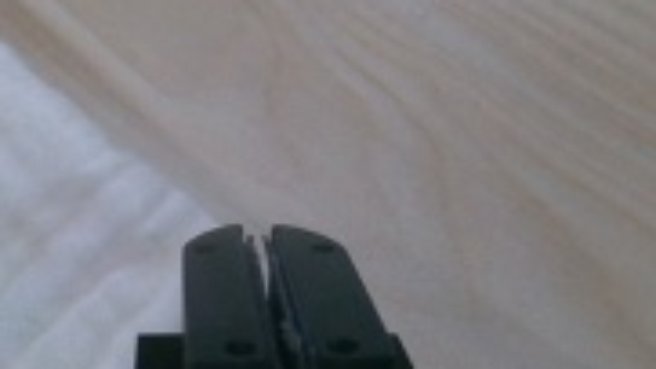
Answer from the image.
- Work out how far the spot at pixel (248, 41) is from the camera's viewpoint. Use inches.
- 6.4 inches
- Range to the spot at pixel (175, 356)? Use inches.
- 3.3 inches
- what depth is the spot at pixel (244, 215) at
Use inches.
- 5.5 inches
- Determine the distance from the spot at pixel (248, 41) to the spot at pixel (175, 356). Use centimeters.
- 9.3 centimeters
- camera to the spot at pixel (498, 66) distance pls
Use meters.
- 0.159 meters
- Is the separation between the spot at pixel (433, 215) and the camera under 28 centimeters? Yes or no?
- yes
